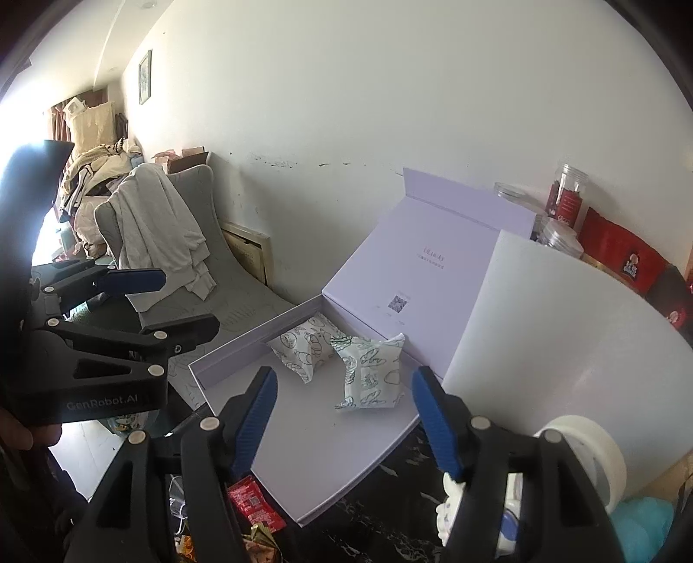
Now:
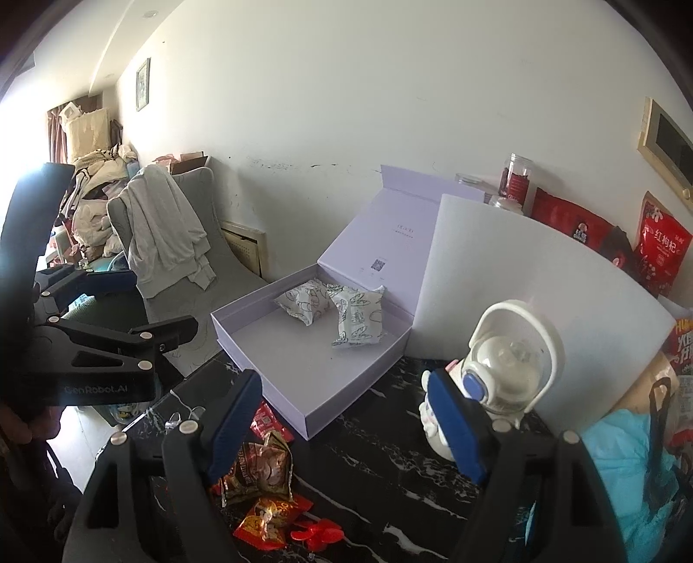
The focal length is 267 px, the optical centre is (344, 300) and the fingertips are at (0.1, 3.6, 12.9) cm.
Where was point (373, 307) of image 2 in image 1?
[389, 366]
